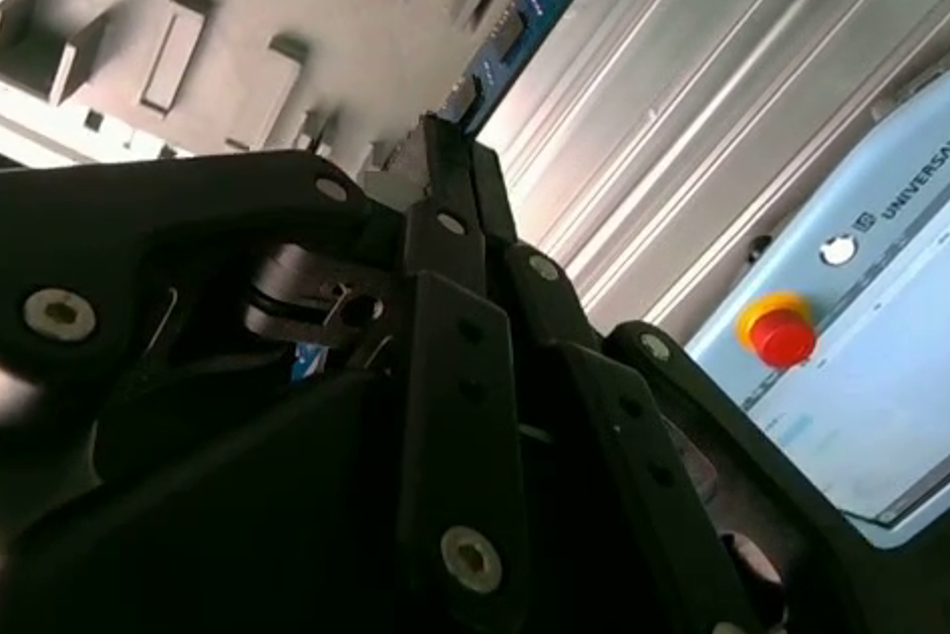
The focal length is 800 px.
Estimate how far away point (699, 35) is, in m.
0.369
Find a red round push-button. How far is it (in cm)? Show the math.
Pixel: (783, 339)
Opposite edges: (768, 294), (783, 369)
Apparent size = sqrt((783 - 768)^2 + (369 - 294)^2) = 76 px
True size ≈ 3.7 cm
Depth = focal length * true size / apparent size = 800 * 3.7 / 76 = 38.9 cm
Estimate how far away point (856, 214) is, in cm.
36.8
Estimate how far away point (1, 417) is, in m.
0.070
